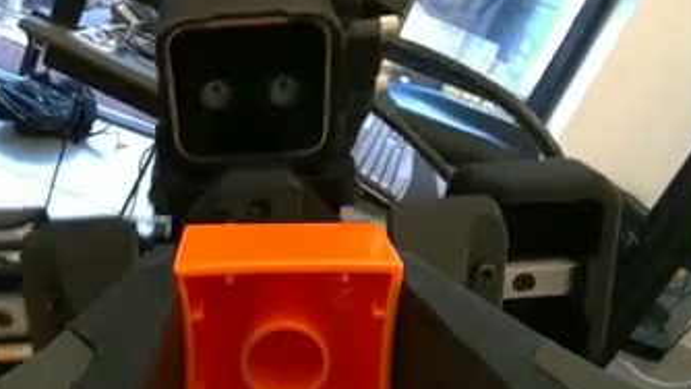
For the point at (677, 379) and the point at (433, 108), how much farther from the camera is the first? Answer in a sentence.
=> Taking the point at (433, 108) as the reference, the point at (677, 379) is farther away by 0.5 metres.
what is the distance from camera to the point at (7, 123) minus the distance to the point at (238, 309)
Answer in a sentence.
=> The distance from the camera to the point at (7, 123) minus the distance to the point at (238, 309) comes out to 2.7 metres.
Tell me the distance from the viewpoint to the point at (665, 152). Answer in a sentence.
=> The distance from the camera to the point at (665, 152) is 3.2 metres.
Next: the point at (373, 270) or the point at (495, 363), which is closer to the camera? Answer in a sentence.
=> Of the two, the point at (373, 270) and the point at (495, 363), the one nearest the camera is the point at (495, 363).
